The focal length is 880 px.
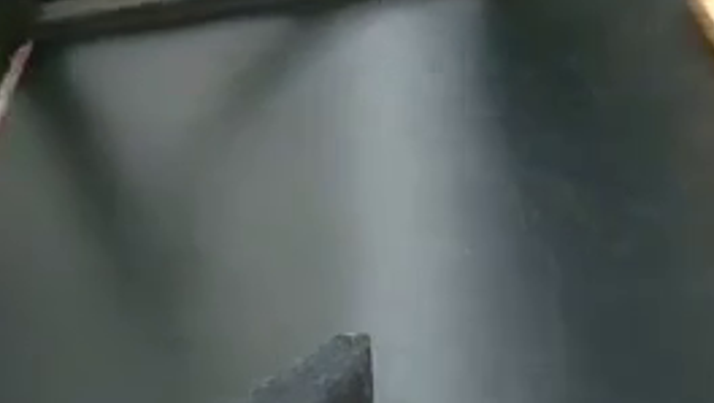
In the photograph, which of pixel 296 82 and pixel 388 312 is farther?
pixel 296 82

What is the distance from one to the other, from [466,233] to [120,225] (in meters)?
0.186

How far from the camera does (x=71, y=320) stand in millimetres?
448

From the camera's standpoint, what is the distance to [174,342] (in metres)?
0.421

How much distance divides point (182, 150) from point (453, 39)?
0.183 metres

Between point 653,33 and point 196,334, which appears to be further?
point 653,33

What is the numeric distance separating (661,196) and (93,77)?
0.390 meters

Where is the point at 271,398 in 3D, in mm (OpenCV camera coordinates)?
(-8, 19, 90)

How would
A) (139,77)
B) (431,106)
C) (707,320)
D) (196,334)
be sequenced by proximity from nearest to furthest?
(707,320) → (196,334) → (431,106) → (139,77)

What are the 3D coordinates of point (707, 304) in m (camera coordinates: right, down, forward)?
(0.151, 0.044, 0.368)

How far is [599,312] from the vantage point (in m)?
0.377

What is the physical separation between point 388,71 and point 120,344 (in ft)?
0.786

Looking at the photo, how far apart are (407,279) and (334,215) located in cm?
6.6

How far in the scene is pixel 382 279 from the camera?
0.424 meters

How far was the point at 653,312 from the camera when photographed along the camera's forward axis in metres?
0.370

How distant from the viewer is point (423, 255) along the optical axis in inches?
16.91

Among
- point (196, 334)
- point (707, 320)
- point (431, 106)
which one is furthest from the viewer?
point (431, 106)

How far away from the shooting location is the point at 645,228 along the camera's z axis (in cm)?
41.2

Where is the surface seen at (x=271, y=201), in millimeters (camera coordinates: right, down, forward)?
(-43, 0, 487)

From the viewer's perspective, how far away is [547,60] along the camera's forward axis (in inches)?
21.35

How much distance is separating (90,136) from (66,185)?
0.160ft

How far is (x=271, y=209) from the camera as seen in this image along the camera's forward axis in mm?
483
